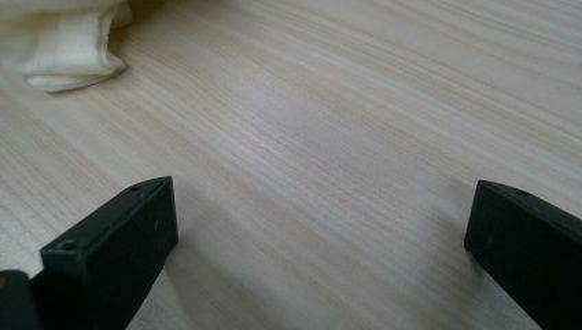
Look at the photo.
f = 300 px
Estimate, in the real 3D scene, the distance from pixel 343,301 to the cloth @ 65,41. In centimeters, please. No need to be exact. ~15 cm
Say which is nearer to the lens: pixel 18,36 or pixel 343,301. pixel 343,301
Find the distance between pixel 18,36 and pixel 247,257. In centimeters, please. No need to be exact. ~13 cm
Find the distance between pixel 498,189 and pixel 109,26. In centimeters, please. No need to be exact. ~16 cm
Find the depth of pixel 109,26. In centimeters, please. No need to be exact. ~13 cm
